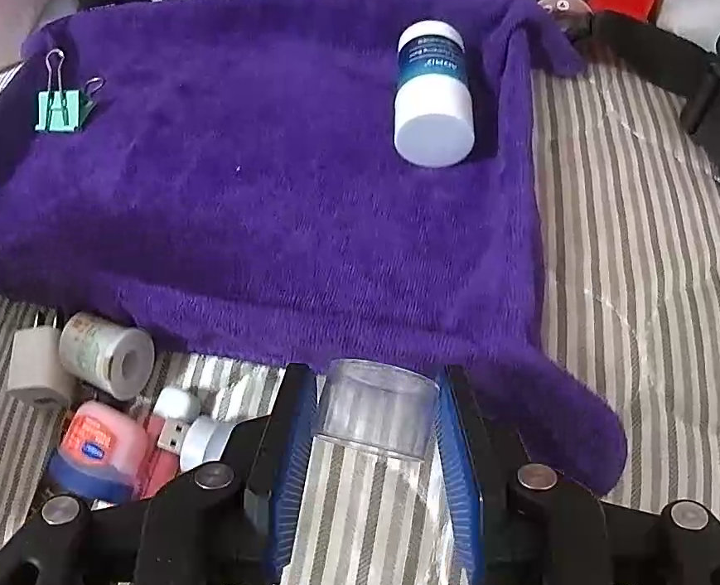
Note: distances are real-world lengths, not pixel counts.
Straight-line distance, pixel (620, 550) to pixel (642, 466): 12.0 centimetres.
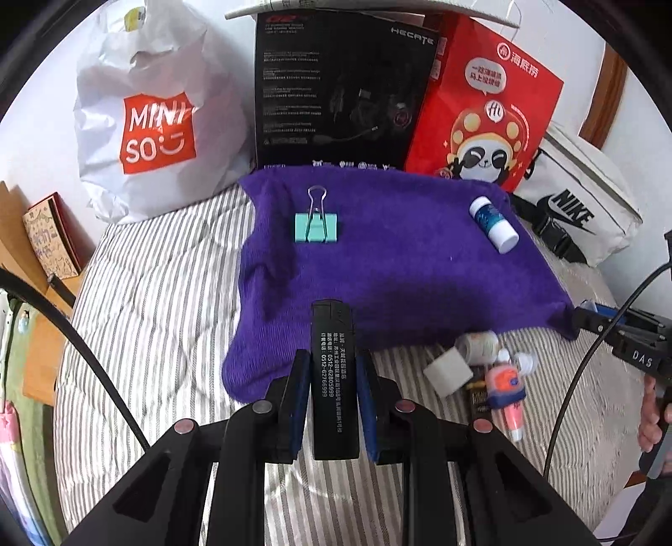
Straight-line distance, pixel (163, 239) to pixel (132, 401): 18.1 centimetres.
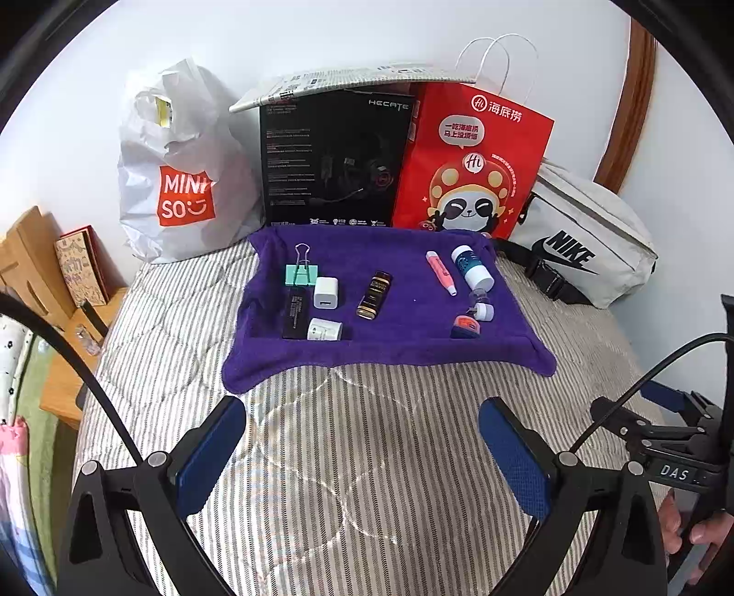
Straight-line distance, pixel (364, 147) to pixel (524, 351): 34.7 centimetres.
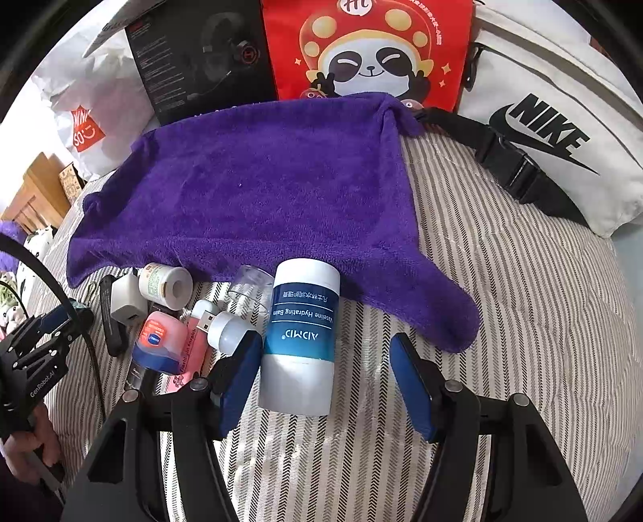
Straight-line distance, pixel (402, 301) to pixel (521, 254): 12.5 centimetres.
